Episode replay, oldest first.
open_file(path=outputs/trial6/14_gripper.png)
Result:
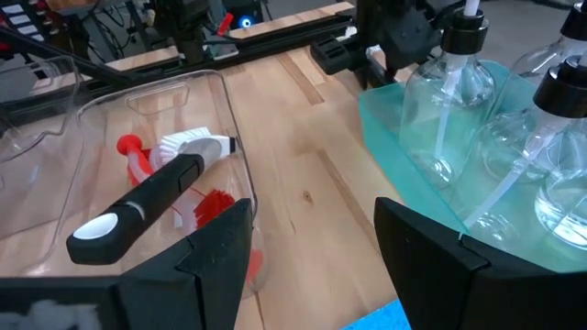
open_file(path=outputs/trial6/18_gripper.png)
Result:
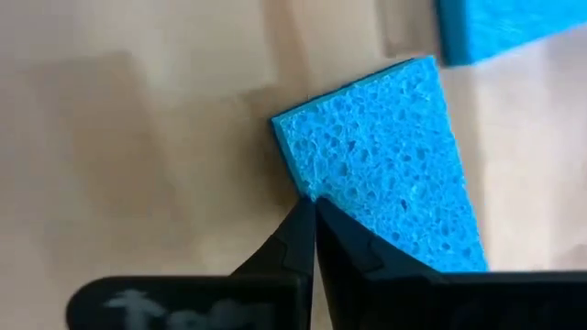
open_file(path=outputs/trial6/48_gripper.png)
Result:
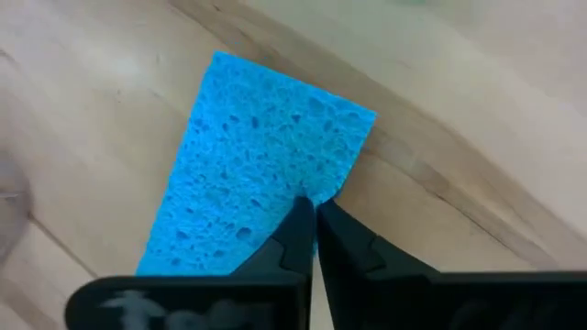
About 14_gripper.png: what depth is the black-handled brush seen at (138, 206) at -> 23.4 centimeters
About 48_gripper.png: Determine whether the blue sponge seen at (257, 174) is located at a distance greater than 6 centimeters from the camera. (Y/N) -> Y
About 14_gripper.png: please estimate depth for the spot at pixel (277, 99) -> 48.5 centimeters
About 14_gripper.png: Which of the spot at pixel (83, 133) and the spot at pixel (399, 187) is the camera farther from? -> the spot at pixel (83, 133)
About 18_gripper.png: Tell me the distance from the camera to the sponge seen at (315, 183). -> 10.3 centimeters
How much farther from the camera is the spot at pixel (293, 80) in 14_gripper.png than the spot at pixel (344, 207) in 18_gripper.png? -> 41.4 centimeters
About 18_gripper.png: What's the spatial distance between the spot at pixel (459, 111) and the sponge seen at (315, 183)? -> 7.7 centimeters
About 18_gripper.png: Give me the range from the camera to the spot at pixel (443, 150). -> 11.6 centimeters
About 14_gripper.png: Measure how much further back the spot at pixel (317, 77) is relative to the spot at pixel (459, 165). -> 17.7 centimeters
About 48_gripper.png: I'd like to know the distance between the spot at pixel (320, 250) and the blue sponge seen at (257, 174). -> 3.5 centimeters
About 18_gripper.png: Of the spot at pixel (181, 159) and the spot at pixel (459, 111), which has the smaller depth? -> the spot at pixel (181, 159)
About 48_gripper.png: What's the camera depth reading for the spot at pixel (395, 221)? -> 11.2 centimeters
